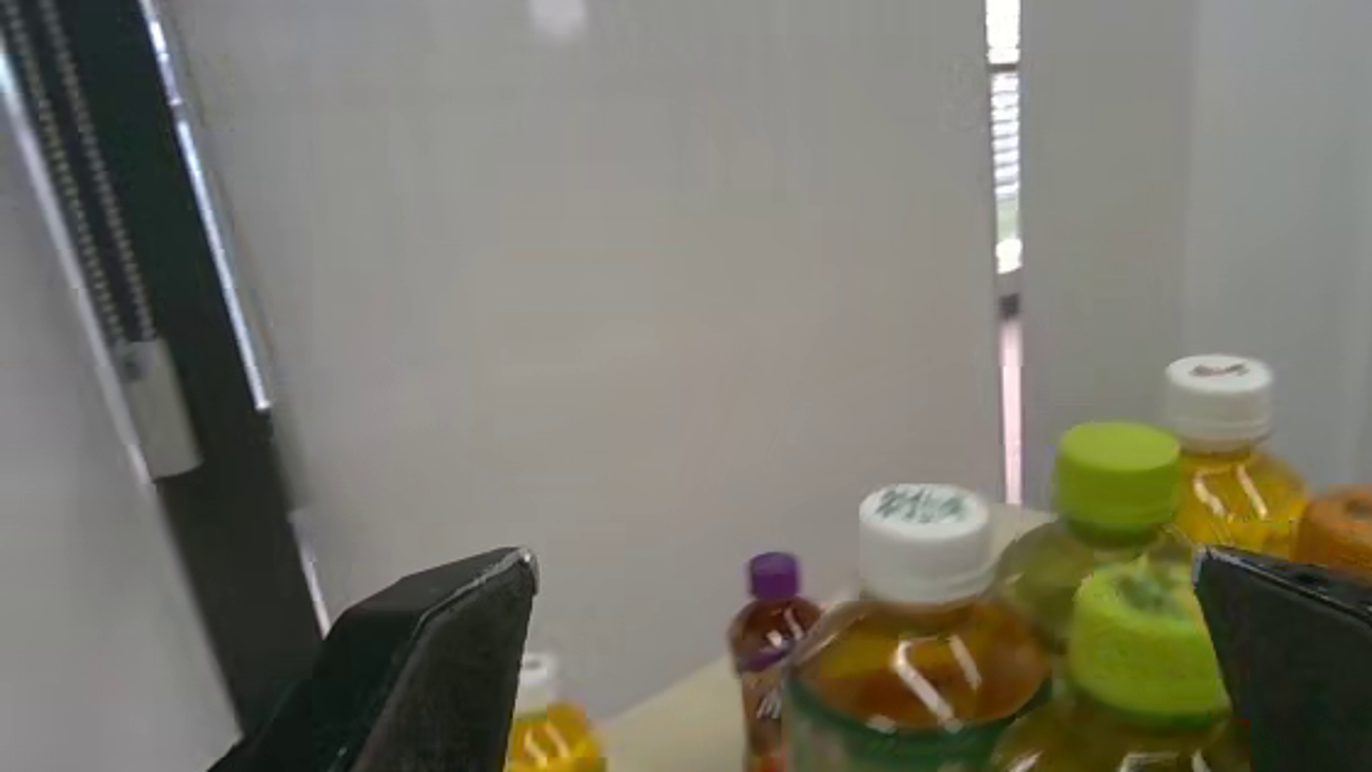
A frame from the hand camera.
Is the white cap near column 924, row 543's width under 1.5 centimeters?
no
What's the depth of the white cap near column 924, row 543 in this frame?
roughly 21.0 centimeters
